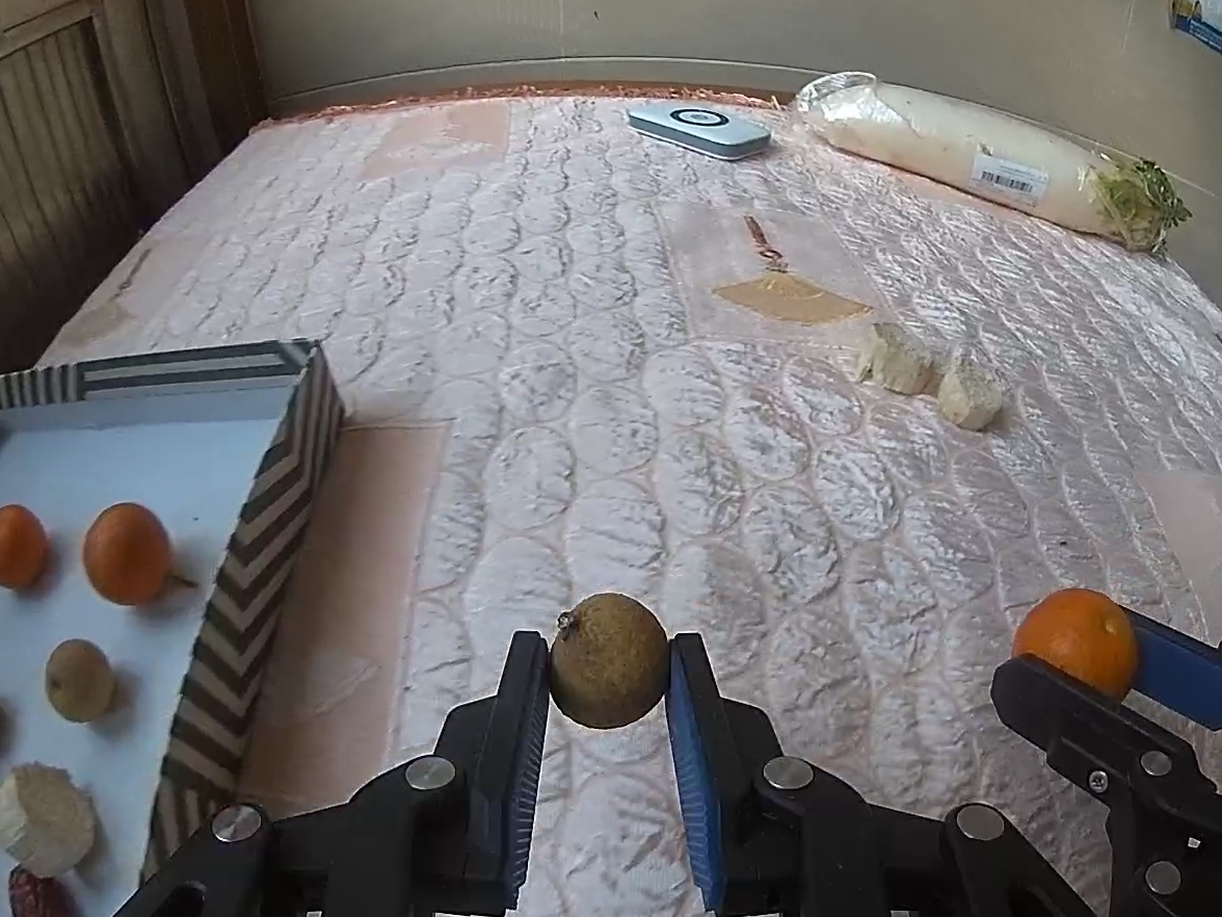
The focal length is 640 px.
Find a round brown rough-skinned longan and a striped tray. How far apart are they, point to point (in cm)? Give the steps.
Round brown rough-skinned longan: pixel (608, 647), depth ≈ 11.1 cm
Striped tray: pixel (249, 567), depth ≈ 15.4 cm
Difference in the image plane ≈ 9.6 cm
Depth difference = 15.4 - 11.1 = 4.3 cm
Straight-line distance = sqrt(difference in the image plane^2 + depth difference^2) = sqrt(9.6^2 + 4.3^2) = 10.5 cm
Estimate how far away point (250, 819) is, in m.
0.066
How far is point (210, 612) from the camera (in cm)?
13.4
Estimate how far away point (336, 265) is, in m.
0.296
